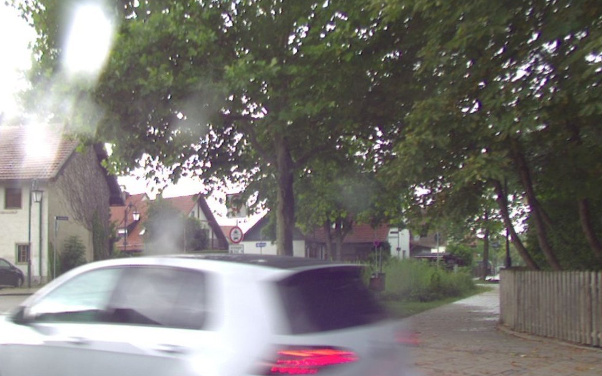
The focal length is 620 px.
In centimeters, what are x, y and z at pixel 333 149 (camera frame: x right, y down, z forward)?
(72, -89, 1565)

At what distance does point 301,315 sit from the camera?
330 centimetres

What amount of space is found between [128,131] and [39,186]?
16.6 metres

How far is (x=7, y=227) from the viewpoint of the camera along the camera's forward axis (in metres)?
29.4

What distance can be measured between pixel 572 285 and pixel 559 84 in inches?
115

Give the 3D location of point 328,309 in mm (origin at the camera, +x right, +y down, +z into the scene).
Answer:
(134, 610, 3270)

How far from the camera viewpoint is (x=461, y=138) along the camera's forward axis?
9.38 m

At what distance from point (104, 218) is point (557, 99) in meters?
33.9

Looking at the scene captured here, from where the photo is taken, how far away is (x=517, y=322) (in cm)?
331

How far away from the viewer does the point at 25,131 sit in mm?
35192

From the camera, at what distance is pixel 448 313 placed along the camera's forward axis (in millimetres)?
3023

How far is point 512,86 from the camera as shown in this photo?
8647mm

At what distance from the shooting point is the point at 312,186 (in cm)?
1995

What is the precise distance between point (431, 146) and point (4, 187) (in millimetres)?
26514

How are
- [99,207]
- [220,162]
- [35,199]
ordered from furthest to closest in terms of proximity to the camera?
[99,207], [35,199], [220,162]

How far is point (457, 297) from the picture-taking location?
3073mm

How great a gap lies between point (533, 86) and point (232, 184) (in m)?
9.80

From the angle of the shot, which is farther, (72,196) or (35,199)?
(72,196)

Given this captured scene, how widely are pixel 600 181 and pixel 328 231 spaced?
34.1m

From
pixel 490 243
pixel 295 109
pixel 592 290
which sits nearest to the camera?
pixel 592 290

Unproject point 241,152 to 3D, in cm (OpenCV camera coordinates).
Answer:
(-156, -88, 1629)

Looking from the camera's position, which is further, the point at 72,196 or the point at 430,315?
the point at 72,196

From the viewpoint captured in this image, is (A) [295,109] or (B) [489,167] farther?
(A) [295,109]
